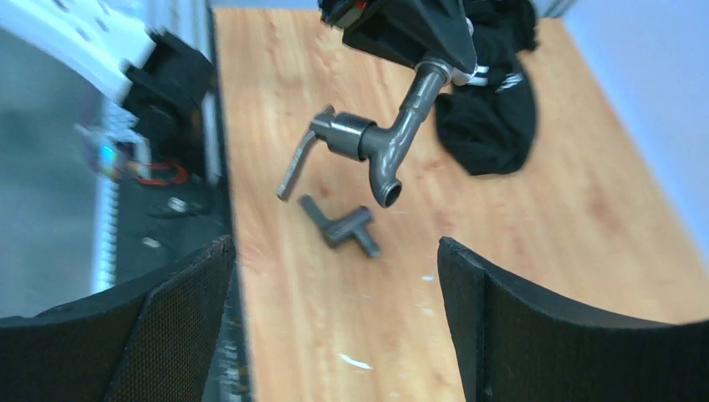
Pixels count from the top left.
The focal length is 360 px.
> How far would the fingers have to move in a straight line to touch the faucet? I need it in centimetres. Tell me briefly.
roughly 9.7cm
